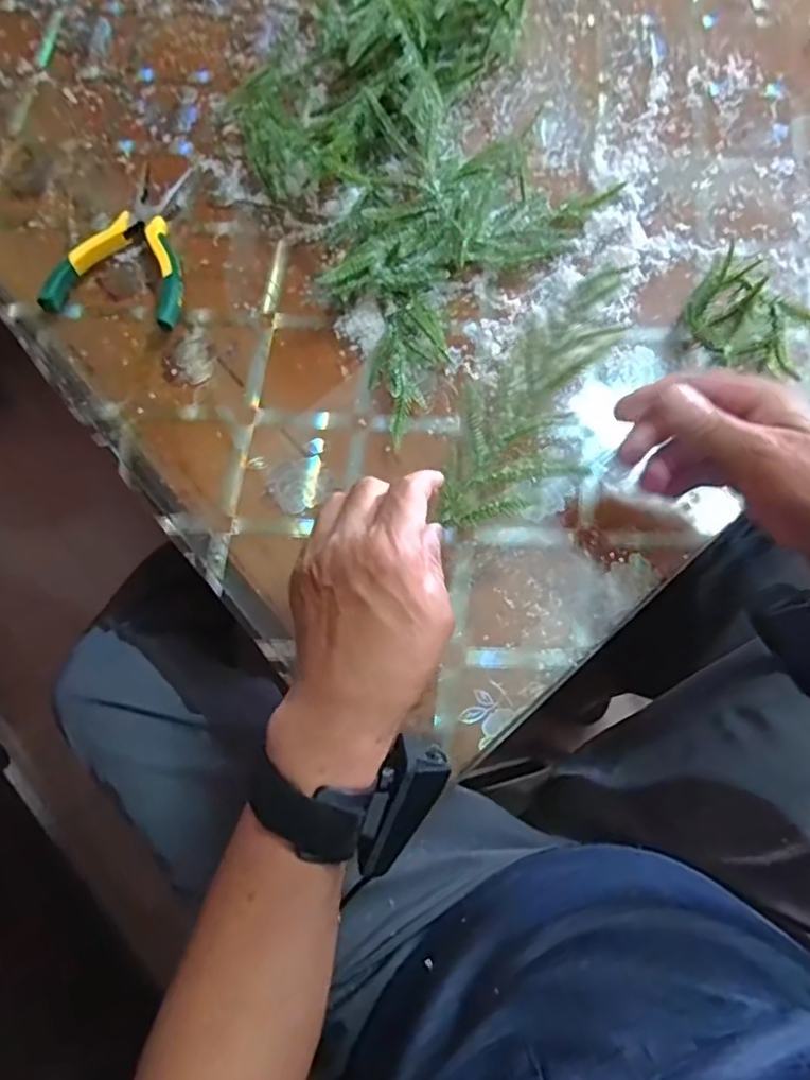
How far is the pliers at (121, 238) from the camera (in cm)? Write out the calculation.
Opposite edges: (173, 185), (172, 331)
True size across the line of sight: about 11.3 cm
Size in the image = sqrt((173 - 172)^2 + (331 - 185)^2) = 146 px
Focal length: about 640 px
Depth = focal length * true size / size in the image = 640 * 11.3 / 146 = 49.5 cm
